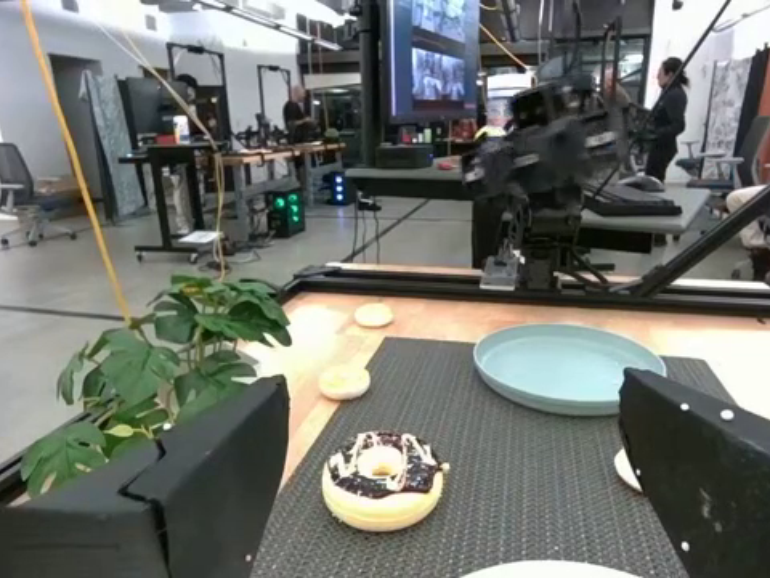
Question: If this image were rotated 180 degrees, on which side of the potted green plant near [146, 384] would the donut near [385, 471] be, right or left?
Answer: left

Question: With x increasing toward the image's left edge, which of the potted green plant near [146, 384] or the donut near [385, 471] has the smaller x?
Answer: the donut

